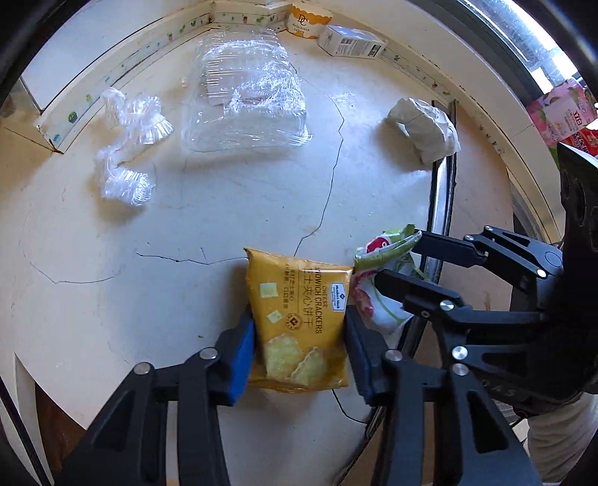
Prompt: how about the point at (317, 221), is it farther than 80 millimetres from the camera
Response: yep

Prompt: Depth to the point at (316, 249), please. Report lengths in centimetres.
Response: 14.9 centimetres

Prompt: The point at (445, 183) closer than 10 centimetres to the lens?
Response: nope

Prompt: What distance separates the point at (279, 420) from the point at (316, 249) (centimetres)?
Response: 11.6 centimetres

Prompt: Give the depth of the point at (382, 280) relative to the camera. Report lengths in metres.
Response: 0.129 metres

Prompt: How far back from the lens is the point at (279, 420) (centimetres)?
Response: 12.0 centimetres

